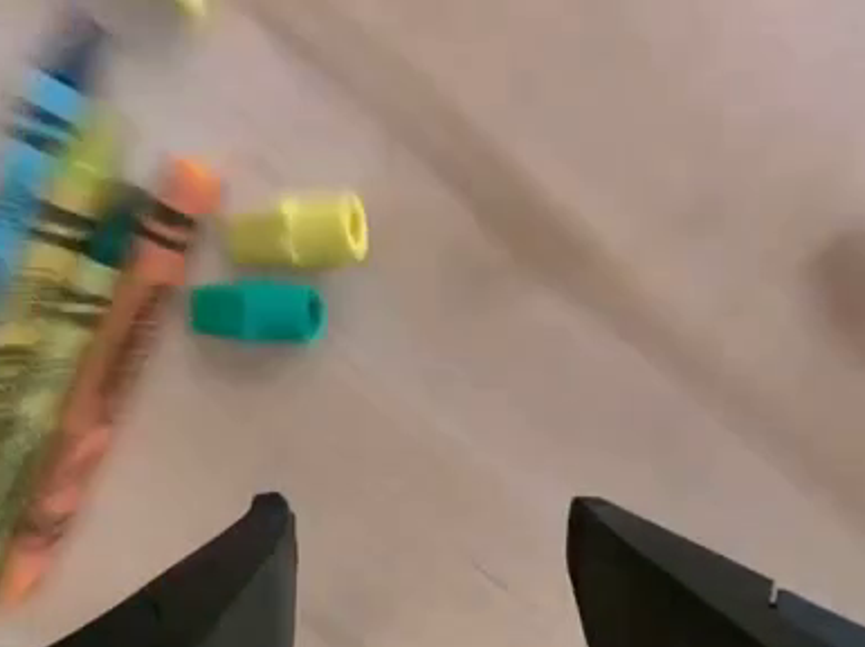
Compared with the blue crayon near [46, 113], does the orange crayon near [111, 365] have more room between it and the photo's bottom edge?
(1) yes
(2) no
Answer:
(2)
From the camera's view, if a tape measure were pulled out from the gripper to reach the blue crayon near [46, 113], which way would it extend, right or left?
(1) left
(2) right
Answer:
(1)
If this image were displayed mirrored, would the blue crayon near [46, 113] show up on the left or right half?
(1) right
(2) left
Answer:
(1)
